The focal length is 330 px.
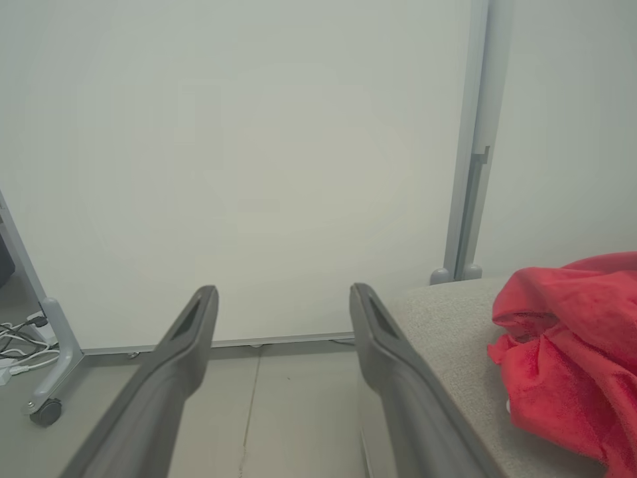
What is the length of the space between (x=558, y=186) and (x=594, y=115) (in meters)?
0.141

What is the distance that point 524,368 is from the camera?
9.83 inches

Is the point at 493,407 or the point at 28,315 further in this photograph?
the point at 28,315

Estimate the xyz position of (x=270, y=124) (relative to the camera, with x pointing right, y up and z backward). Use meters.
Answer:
(-0.094, 0.220, -0.639)

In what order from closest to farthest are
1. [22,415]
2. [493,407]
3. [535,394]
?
1. [535,394]
2. [493,407]
3. [22,415]

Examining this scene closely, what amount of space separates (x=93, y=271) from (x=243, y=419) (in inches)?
19.37

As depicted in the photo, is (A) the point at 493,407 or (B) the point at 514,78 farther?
(B) the point at 514,78

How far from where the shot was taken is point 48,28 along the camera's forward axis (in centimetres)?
53.5

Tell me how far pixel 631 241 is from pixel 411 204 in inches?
20.85

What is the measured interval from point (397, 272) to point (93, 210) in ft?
2.277

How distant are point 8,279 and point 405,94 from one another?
192.2cm

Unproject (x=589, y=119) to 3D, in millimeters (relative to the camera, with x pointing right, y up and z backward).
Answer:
(524, 231, -694)

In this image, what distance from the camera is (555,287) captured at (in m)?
0.257

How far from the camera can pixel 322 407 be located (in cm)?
71.0

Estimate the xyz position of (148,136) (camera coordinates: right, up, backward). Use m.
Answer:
(-0.333, 0.202, -0.620)

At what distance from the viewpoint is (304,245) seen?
738 millimetres

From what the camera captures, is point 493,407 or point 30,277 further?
point 30,277

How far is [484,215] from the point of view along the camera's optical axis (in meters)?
0.759

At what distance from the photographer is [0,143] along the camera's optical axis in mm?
588

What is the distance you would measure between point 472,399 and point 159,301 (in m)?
0.697

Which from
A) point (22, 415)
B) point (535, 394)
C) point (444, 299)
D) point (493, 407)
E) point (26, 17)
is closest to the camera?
point (535, 394)

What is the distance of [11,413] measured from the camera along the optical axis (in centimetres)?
67.4

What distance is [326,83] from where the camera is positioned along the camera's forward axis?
62.6cm
